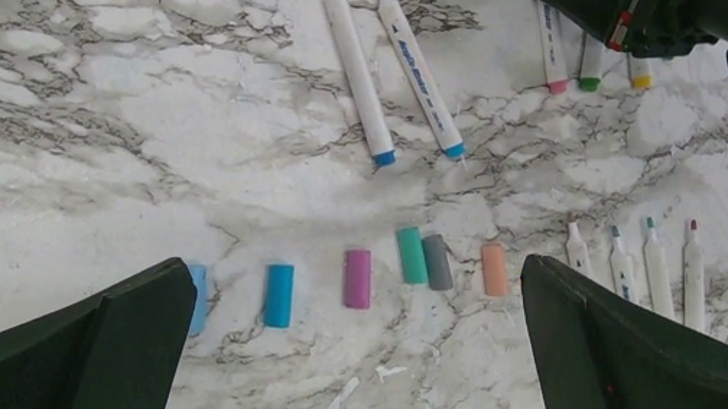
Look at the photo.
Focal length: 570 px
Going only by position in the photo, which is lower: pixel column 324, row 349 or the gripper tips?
pixel column 324, row 349
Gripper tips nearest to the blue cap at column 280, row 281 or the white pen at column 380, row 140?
the blue cap
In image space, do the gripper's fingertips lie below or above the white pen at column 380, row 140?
below
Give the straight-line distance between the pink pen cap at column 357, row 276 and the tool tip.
14.9 centimeters
